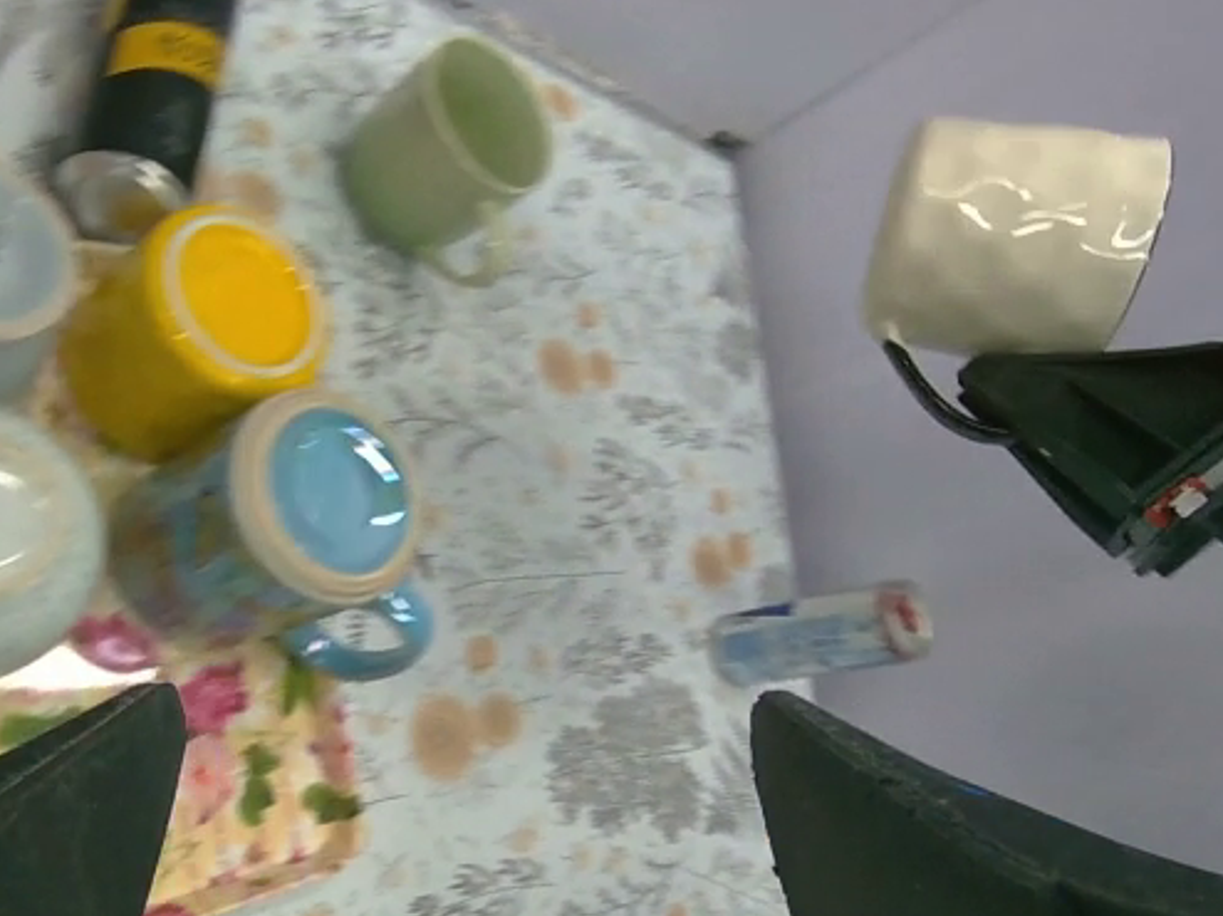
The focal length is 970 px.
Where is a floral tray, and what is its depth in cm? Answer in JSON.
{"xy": [263, 820], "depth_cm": 44.1}
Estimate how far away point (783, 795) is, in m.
0.14
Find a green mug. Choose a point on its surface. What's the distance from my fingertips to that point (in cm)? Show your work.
Where the fingertips would meet: pixel (464, 713), depth ≈ 14.9 cm
Green mug: pixel (451, 147), depth ≈ 48.5 cm
Ahead = object depth − fingertip depth = 48.5 − 14.9 = 33.6 cm
Right of the fingertips ≈ -0.9 cm
Down from the fingertips ≈ -24.3 cm
Straight-line distance = √(ahead² + right² + down²) = √(33.6² + (-0.9)² + (-24.3)²) = 41.5 cm
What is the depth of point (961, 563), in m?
0.71
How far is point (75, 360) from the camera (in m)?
0.41
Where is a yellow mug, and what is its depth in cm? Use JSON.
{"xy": [204, 320], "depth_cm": 37.1}
